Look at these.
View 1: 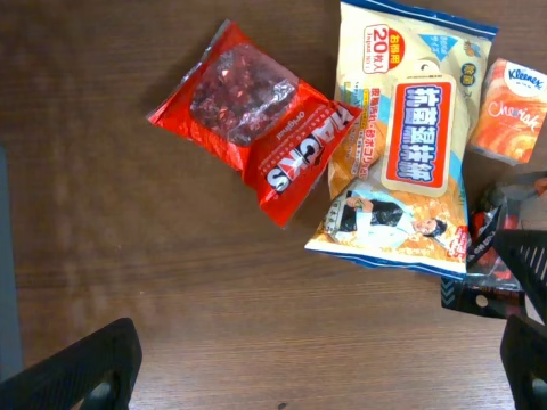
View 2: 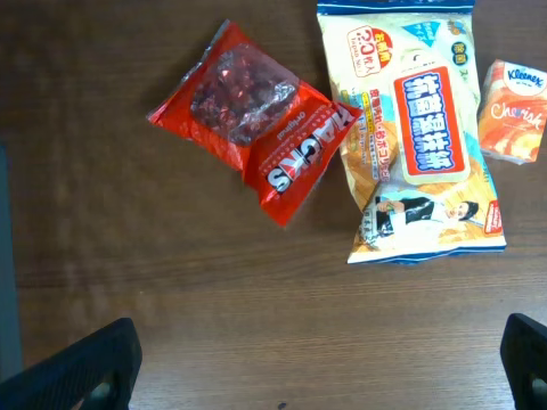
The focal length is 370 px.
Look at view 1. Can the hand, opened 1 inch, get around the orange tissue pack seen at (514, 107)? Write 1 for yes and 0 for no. 0
